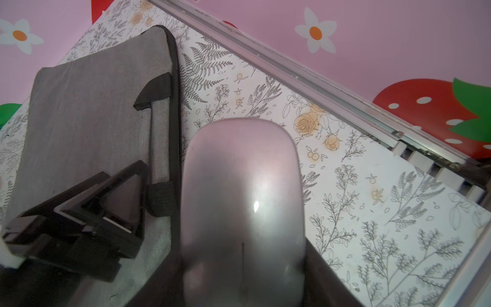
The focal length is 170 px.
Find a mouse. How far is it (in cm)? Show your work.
Pixel: (243, 221)
Edges: (180, 212), (303, 212)
Span in pixels = 303 - 180 = 123 px
Real span ≈ 5.5 cm
Depth = focal length * real span / span in pixels = 170 * 5.5 / 123 = 7.6 cm
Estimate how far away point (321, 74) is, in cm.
27.0
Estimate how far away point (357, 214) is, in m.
0.195
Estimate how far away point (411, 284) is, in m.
0.169
